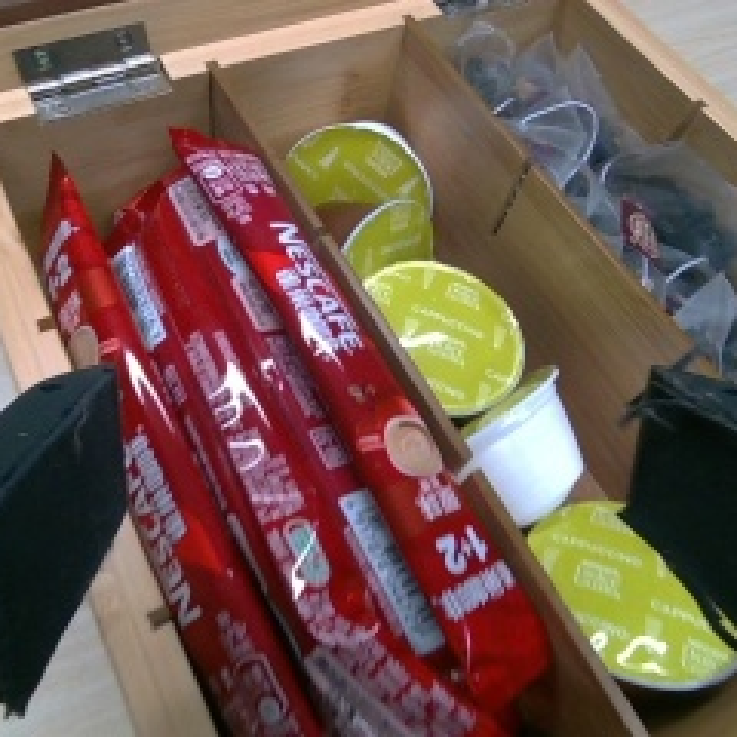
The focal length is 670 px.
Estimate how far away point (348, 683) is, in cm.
11.4
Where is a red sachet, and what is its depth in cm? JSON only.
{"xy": [489, 621], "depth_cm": 12.5}
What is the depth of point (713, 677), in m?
0.15
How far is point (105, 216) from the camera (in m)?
0.22
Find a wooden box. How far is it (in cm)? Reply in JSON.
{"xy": [280, 69], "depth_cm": 20.9}
